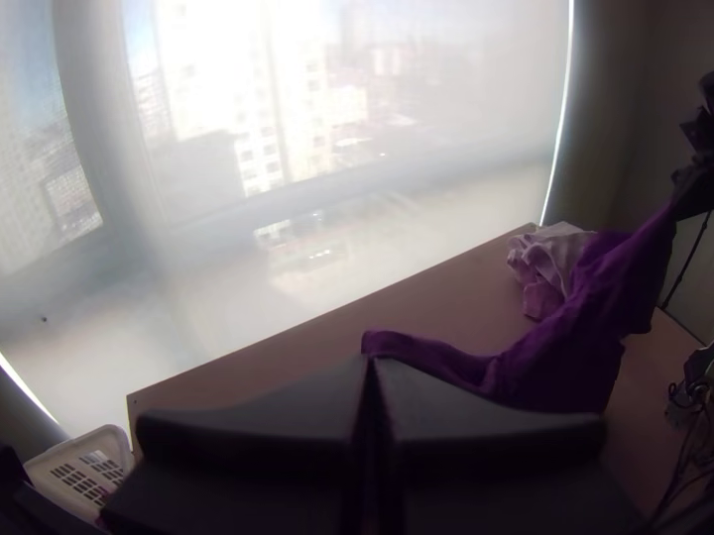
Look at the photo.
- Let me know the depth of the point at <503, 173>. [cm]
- Roughly 102.3 cm
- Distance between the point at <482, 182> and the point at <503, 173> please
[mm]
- Roughly 99 mm
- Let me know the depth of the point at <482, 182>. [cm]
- Roughly 100.1 cm
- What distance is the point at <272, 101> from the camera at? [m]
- Roughly 0.606 m
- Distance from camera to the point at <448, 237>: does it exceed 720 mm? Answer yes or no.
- Yes
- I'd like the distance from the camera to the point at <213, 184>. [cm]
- Roughly 63.3 cm
